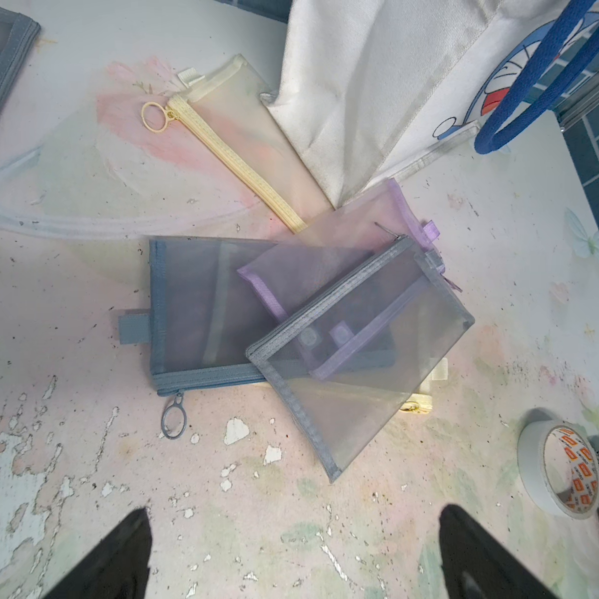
### To shift the view from the blue-grey pouch at (x=200, y=310) toward the lilac pouch at (x=319, y=259), should the camera pan left or right?
(A) left (B) right
B

### Were the pale yellow pouch at (x=242, y=141) dragged directly away from the gripper, would it drift left or right in this view?
(A) right (B) left
B

### Rotate the picture 270 degrees clockwise. Does the blue-grey pouch at (x=200, y=310) end up below or above the lilac pouch at (x=319, y=259)?
(A) below (B) above
A

